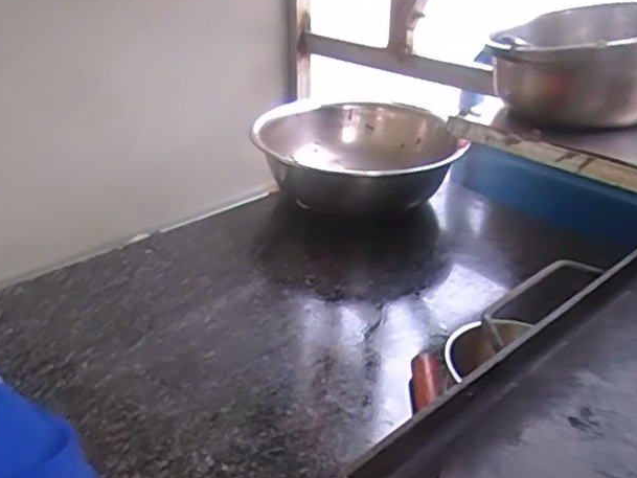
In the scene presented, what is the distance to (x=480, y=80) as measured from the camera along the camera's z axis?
3.533 feet

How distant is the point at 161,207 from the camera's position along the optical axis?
1.570 meters

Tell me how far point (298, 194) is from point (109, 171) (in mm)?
720

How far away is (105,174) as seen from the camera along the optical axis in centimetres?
155.3

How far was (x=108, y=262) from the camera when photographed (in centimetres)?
93.2

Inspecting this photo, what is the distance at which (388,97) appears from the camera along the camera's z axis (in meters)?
1.296

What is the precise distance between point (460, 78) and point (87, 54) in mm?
819

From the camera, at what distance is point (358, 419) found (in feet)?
2.180

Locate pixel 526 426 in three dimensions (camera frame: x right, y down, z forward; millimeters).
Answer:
(132, 119, 413)

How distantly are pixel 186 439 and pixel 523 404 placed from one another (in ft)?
1.135

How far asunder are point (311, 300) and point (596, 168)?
382 mm

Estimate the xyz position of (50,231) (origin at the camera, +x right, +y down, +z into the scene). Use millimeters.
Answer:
(-645, -18, 1570)

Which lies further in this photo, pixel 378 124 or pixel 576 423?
pixel 378 124

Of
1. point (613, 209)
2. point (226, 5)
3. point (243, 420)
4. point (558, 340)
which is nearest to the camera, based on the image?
point (558, 340)

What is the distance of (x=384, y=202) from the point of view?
994mm

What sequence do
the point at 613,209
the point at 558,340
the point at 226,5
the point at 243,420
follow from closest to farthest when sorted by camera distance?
the point at 558,340 < the point at 243,420 < the point at 613,209 < the point at 226,5

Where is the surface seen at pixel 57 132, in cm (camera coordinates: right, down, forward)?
(-60.6, -24.7, 150.6)

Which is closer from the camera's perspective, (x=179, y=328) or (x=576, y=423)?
(x=576, y=423)

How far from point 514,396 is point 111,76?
4.118 feet

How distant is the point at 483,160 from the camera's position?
1248mm

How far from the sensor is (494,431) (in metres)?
0.407

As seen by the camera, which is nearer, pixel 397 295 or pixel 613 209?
pixel 397 295

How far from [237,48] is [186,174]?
333mm
